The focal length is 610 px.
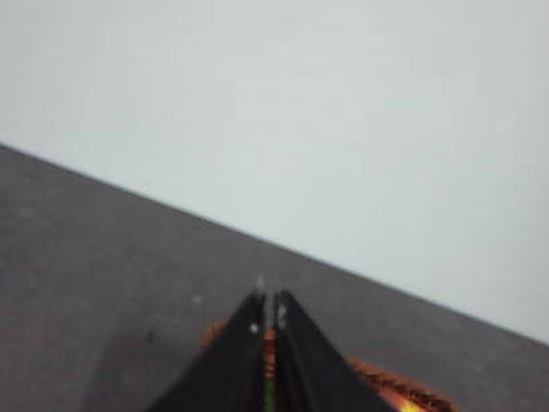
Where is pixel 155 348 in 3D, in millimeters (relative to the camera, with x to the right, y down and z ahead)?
(-94, 112, 495)

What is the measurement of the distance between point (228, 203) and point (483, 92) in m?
0.333

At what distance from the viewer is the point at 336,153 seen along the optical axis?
744 millimetres

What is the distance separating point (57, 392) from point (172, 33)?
426mm

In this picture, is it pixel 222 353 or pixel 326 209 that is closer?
pixel 222 353

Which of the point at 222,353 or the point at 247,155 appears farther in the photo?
the point at 247,155

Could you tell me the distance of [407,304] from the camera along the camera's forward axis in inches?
30.74

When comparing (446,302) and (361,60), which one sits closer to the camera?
(361,60)

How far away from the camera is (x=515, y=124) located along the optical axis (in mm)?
729

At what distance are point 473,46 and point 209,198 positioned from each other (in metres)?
0.361

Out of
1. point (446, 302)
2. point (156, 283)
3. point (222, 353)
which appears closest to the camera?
point (222, 353)

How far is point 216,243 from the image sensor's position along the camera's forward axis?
725mm

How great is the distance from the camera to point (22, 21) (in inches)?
27.16

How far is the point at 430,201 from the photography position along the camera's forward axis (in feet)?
2.510

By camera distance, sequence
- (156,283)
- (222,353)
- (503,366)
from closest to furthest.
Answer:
(222,353), (156,283), (503,366)

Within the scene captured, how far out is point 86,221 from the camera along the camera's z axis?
2.119 ft

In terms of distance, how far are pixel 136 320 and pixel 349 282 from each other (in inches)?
12.99

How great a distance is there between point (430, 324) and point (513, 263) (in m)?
0.143

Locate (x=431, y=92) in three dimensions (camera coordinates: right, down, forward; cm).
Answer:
(18.5, -13.3, 71.6)

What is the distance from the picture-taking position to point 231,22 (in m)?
0.689

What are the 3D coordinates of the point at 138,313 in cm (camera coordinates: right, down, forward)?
(-11.5, 9.1, 53.1)

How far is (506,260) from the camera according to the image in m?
0.795

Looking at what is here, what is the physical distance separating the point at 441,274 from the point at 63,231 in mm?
470
